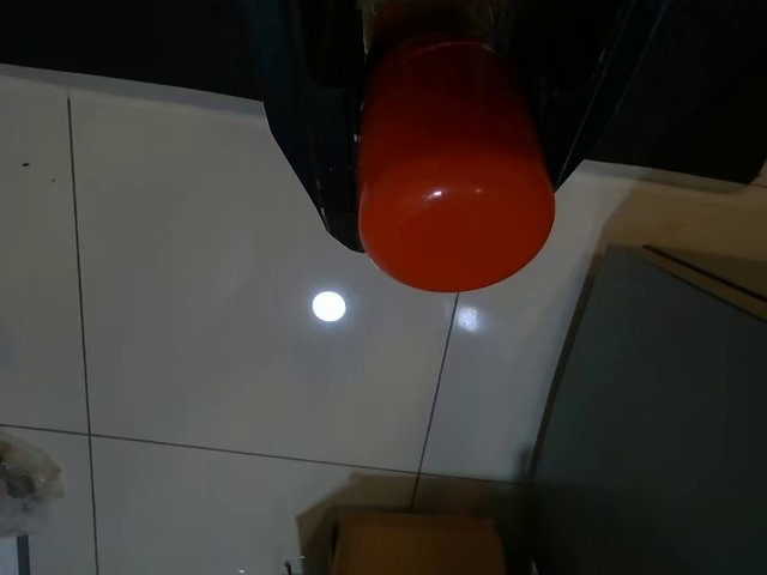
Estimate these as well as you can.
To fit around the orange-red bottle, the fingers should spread 0.026 meters.
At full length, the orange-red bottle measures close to 0.038 meters.
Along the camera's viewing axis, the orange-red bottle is 0.061 meters out.
